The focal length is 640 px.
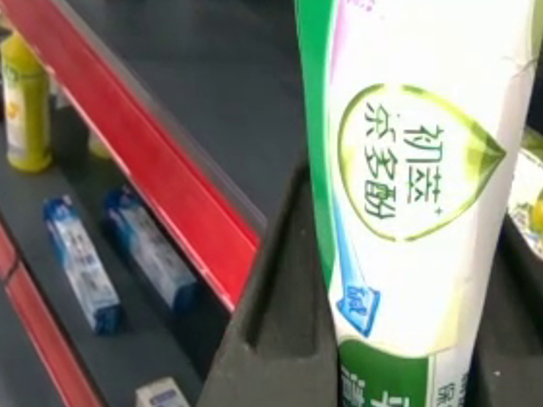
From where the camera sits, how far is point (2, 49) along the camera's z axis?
33.85 inches

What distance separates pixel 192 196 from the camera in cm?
37.6

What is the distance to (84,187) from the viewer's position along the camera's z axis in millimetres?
941

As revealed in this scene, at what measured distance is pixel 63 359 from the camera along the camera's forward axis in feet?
2.527

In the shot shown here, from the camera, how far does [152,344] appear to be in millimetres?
778

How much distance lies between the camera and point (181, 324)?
802 millimetres

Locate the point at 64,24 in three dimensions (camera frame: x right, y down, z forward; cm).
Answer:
(-15.1, -13.4, 48.1)

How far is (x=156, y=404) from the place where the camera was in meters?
0.680

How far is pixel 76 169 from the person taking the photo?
96.6cm

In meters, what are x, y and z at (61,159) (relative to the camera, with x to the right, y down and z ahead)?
(-0.309, -0.066, 0.975)

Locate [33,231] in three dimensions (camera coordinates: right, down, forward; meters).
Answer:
(-0.311, 0.036, 0.877)

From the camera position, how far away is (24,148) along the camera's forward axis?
0.936 meters

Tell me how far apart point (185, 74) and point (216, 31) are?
0.076m
